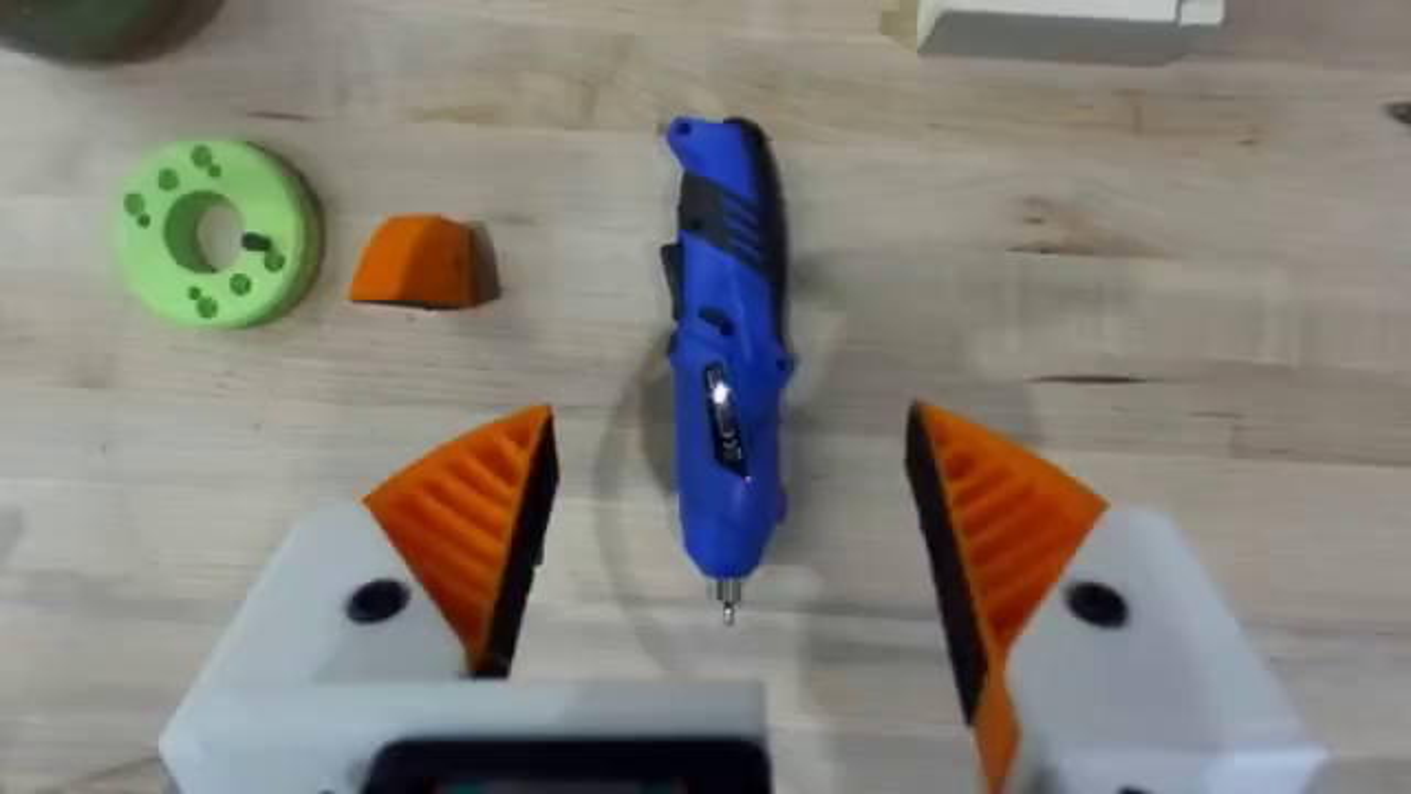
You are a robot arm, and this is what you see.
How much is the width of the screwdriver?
About 5.4 centimeters
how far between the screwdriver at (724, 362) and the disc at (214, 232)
About 25.6 centimeters
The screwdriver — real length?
About 19.9 centimeters
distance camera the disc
About 38.8 centimeters
